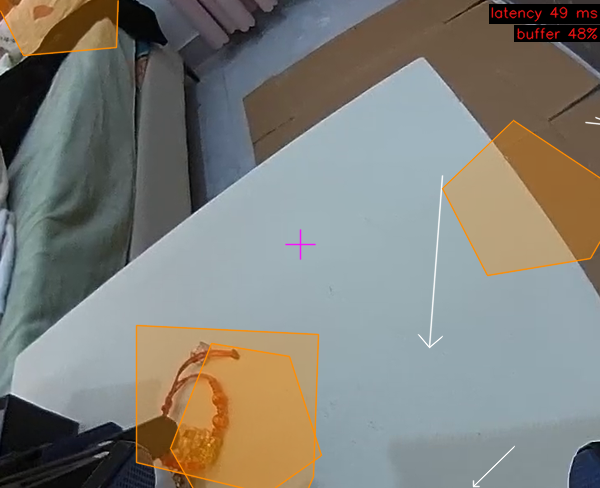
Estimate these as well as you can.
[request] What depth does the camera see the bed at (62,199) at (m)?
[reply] 0.682 m
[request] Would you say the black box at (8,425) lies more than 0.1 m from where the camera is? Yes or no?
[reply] Yes
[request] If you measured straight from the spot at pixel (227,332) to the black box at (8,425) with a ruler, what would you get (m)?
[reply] 0.162 m
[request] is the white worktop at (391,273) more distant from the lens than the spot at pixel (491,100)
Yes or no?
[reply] No
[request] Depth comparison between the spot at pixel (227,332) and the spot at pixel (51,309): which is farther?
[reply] The spot at pixel (51,309)
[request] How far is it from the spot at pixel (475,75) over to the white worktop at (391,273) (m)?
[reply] 0.843 m
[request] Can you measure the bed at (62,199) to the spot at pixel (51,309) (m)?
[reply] 0.204 m
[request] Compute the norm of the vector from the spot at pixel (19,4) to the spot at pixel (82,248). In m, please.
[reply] 1.391 m
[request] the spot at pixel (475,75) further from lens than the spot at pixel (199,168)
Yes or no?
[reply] No
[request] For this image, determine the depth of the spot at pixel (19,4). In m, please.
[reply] 1.472 m
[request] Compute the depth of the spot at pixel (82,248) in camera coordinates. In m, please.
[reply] 0.659 m
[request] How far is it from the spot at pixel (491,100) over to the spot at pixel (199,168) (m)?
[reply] 0.778 m
